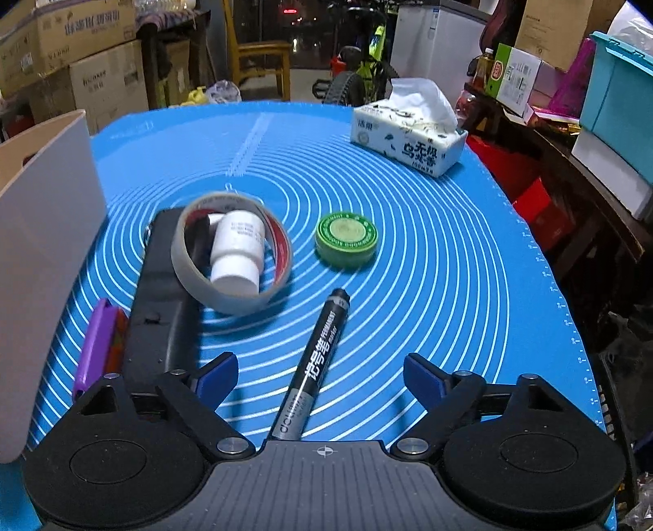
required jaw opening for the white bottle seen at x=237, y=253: 0.035m.
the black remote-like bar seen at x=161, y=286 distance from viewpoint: 0.176m.
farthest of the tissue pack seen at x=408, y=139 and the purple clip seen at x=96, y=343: The tissue pack.
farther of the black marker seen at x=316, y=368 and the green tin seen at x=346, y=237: The green tin.
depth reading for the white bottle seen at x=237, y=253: 0.191m.
